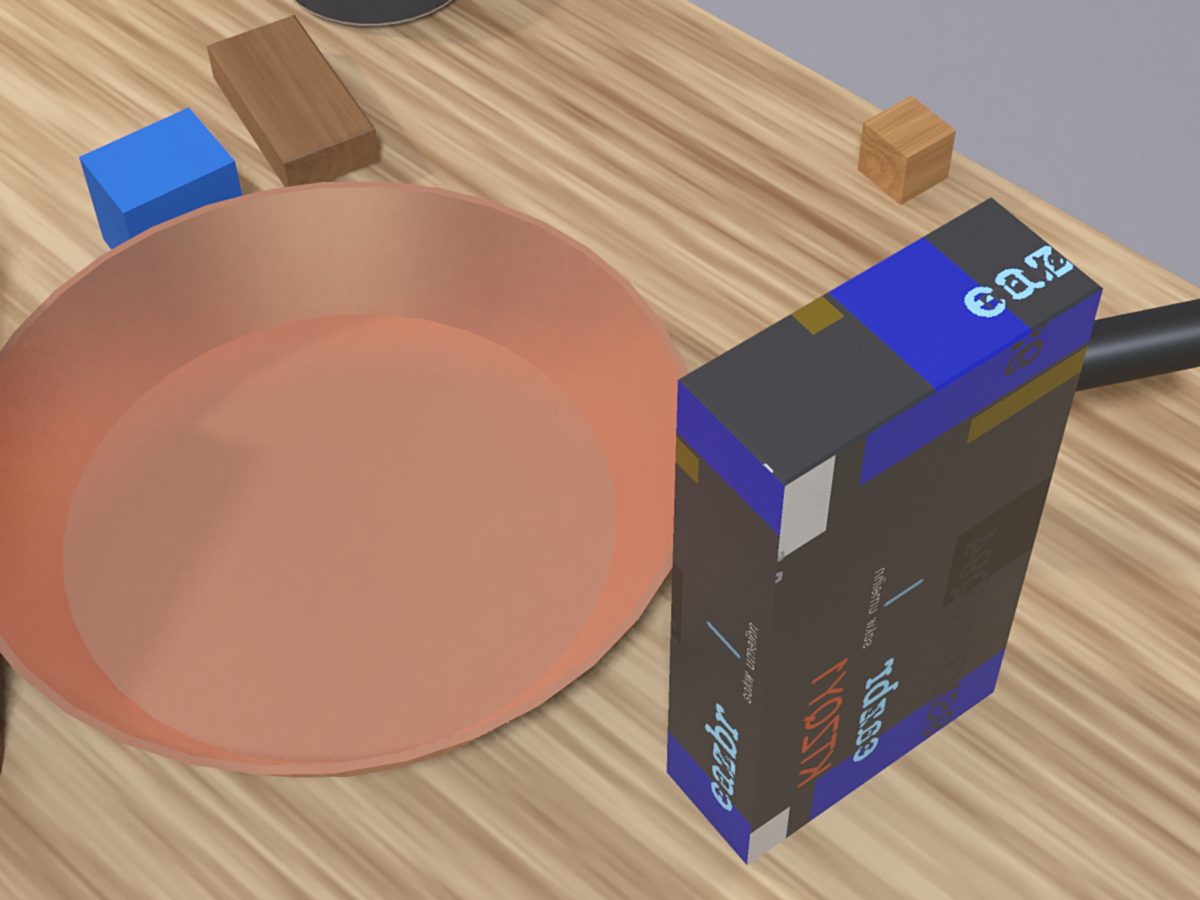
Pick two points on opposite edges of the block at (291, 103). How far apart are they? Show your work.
Physical size: about 4.1 cm
Edge pixels: (249, 131), (336, 75)
Size in the image = sqrt((336 - 249)^2 + (131 - 75)^2) = 103 px
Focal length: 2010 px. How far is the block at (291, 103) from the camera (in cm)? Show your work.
Distance = focal length * physical size / size in the image = 2010 * 4.1 / 103 = 80.0 cm
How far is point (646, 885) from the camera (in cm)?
59.7
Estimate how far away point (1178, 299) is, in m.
0.740
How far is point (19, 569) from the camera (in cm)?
64.3
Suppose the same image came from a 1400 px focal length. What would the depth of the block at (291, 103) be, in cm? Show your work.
Distance = focal length * physical size / size in the image = 1400 * 4.1 / 103 = 55.7 cm
